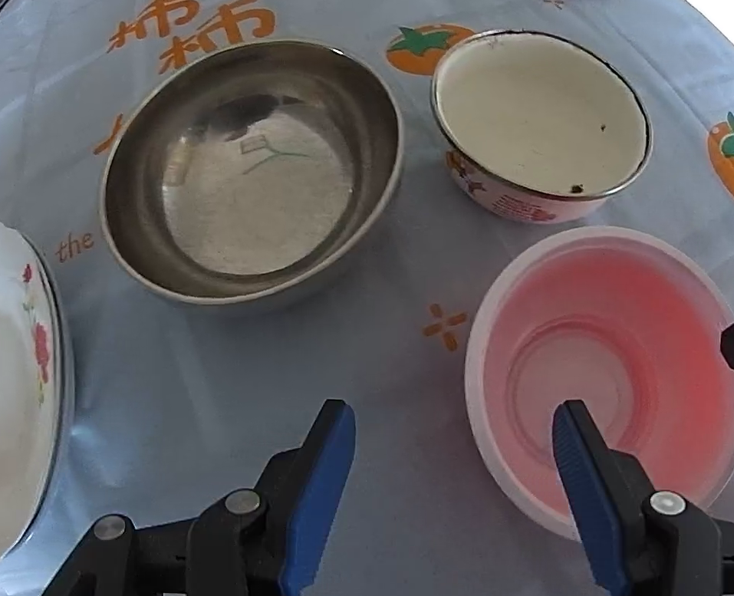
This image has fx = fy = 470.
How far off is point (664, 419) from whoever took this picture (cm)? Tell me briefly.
The depth is 17.3 centimetres.
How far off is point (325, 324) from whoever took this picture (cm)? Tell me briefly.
The depth is 20.7 centimetres.
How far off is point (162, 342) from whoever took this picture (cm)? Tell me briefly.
The depth is 20.9 centimetres.
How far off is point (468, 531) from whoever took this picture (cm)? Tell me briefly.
The depth is 17.4 centimetres.
